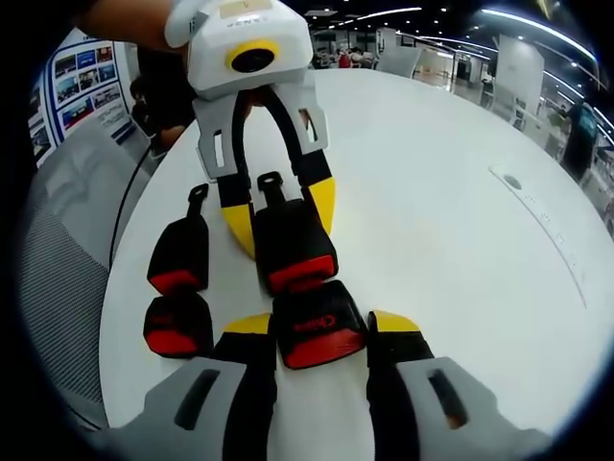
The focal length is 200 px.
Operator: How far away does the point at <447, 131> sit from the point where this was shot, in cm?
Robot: Seen from the camera, the point at <447, 131> lies at a depth of 33.2 cm.
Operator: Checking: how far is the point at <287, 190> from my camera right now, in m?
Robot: Looking through the camera, the point at <287, 190> is about 0.222 m away.
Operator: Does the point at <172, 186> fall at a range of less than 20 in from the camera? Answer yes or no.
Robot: yes
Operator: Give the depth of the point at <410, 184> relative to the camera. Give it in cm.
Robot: The depth of the point at <410, 184> is 21.3 cm.
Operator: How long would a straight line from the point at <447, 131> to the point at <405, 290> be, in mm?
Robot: From the point at <447, 131> to the point at <405, 290> it is 391 mm.
